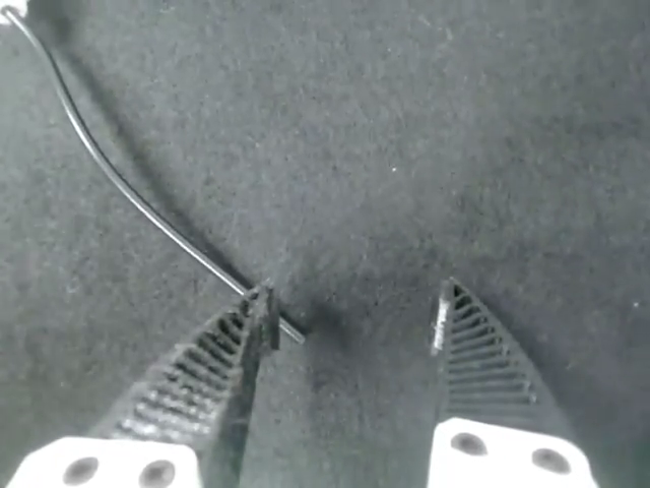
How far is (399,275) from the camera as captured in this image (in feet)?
0.44

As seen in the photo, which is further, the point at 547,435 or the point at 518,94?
the point at 518,94

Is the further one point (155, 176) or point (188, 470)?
point (155, 176)

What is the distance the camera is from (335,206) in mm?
136

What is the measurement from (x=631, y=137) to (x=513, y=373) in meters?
0.08

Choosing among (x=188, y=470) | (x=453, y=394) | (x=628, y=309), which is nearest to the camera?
(x=188, y=470)

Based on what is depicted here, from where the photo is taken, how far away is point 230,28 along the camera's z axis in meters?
0.14

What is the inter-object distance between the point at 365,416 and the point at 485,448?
0.06m

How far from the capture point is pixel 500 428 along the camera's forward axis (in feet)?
0.26

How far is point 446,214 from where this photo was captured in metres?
0.13

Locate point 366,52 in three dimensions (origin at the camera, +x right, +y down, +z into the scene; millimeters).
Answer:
(14, -55, 137)

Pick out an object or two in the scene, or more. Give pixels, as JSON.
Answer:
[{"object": "thin black cable", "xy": [132, 199]}]

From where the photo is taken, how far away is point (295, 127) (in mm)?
138

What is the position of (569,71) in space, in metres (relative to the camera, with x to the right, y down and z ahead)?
(0.071, -0.047, 0.131)

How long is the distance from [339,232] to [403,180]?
0.02 meters

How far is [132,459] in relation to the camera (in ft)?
0.23

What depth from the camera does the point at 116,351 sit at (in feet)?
0.46

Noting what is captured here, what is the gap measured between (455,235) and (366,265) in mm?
27
